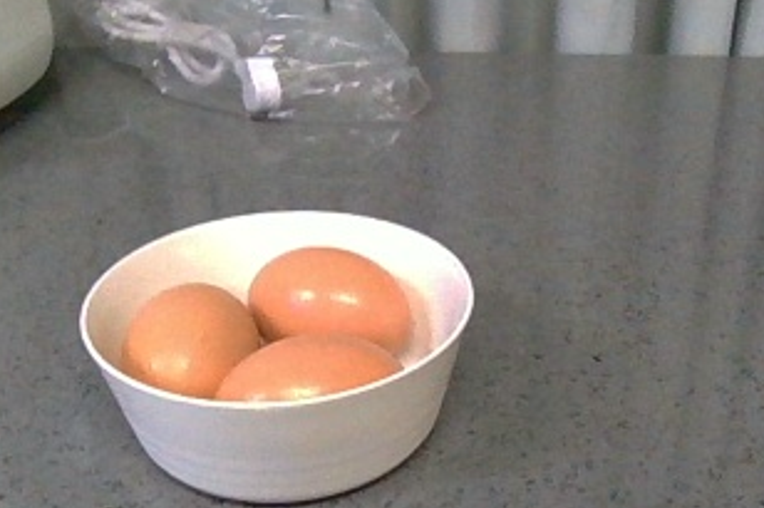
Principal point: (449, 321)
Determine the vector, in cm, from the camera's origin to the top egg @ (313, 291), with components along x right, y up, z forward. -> -4.5, 1.0, 32.7
